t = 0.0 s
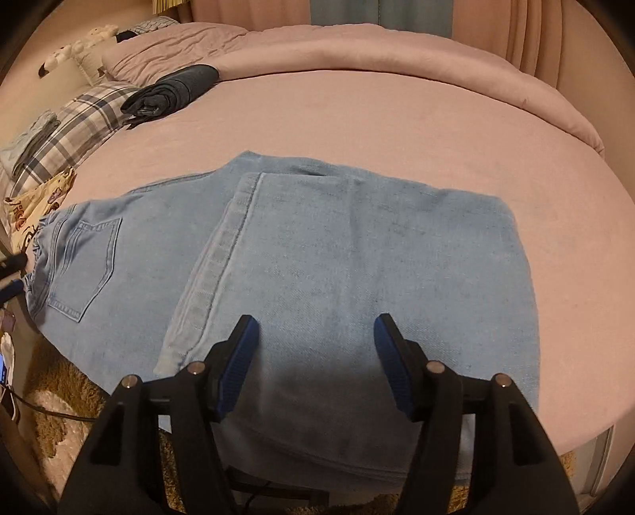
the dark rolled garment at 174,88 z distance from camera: 38.8 cm
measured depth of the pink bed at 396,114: 28.2 cm
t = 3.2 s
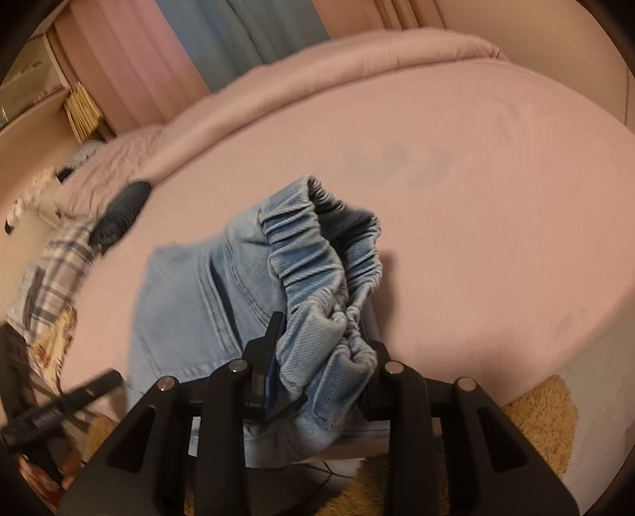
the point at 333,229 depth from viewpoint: 11.9 cm
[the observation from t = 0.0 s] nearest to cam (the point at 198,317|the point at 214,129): the point at 198,317
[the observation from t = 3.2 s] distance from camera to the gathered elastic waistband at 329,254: 10.2 cm
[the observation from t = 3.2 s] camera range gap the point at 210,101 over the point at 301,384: 86.4 cm
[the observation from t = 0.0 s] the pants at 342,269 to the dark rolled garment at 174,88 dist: 58.8 cm
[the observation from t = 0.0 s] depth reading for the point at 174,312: 13.3 cm
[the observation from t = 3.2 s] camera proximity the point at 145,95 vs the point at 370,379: the point at 370,379
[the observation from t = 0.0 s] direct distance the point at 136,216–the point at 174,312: 12.2 cm
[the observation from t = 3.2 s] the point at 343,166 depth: 26.9 cm
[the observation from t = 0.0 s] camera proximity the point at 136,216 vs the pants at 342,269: the pants at 342,269
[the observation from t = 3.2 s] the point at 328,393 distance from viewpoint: 7.5 cm
